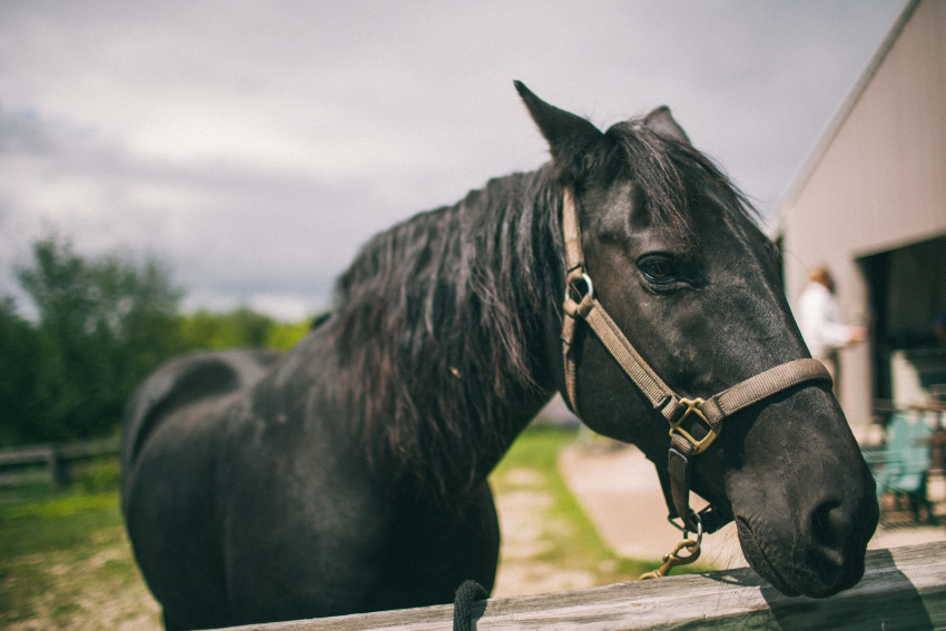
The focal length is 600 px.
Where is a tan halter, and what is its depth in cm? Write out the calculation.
Location: (659, 395)
Endpoints: (562, 201), (729, 519)
Size in the image = √((729 − 562)² + (519 − 201)²) = 359 px
Actual size ≈ 42.0 cm
Distance = focal length × actual size / size in the image = 600 × 42.0 / 359 = 70.2 cm
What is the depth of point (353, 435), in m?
0.911
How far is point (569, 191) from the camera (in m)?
0.807
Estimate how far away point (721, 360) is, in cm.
67.3
